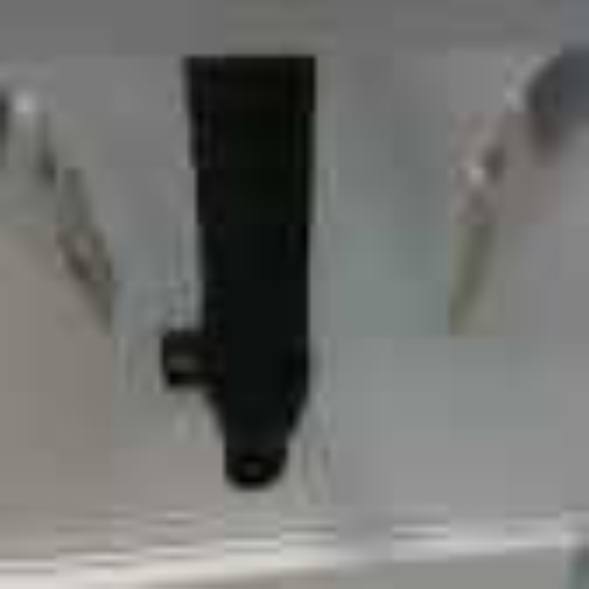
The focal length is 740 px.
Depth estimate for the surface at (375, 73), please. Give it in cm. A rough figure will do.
26cm

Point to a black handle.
(255, 262)

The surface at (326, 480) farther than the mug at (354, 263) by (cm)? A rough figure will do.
I'd need a view that shows the mug, and this one doesn't.

